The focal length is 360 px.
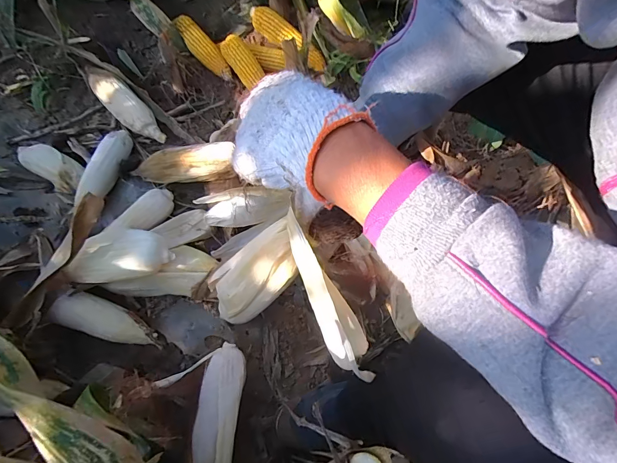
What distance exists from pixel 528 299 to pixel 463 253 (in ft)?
0.11

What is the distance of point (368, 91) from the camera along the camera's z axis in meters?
0.39

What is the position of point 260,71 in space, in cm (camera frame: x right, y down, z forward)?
(-11.7, -38.9, 87.5)

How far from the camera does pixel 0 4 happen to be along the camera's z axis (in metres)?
0.73

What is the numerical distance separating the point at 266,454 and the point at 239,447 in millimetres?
42

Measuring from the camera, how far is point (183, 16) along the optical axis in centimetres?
91.0

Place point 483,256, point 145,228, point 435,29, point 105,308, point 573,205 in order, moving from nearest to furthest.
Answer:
1. point 483,256
2. point 435,29
3. point 573,205
4. point 105,308
5. point 145,228

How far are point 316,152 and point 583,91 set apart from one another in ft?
1.21

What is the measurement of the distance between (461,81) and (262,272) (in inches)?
12.87

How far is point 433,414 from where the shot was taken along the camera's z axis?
53.1cm

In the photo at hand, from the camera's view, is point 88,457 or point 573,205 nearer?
point 88,457

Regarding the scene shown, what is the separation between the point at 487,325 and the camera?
6.36 inches

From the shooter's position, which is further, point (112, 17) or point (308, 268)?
point (112, 17)

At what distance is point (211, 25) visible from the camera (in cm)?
94.5

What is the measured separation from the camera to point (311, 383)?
0.61m

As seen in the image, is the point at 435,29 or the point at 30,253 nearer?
the point at 435,29

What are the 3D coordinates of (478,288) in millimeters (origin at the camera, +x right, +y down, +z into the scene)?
(78, 26, 165)

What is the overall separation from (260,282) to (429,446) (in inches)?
12.83

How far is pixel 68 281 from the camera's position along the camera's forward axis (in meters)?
0.63

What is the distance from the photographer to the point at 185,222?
70.8 centimetres

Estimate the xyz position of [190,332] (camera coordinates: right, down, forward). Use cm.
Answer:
(-20.3, 17.2, 61.7)

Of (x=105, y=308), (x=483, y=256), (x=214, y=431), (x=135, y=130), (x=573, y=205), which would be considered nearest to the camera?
(x=483, y=256)

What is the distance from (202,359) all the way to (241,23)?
837 mm
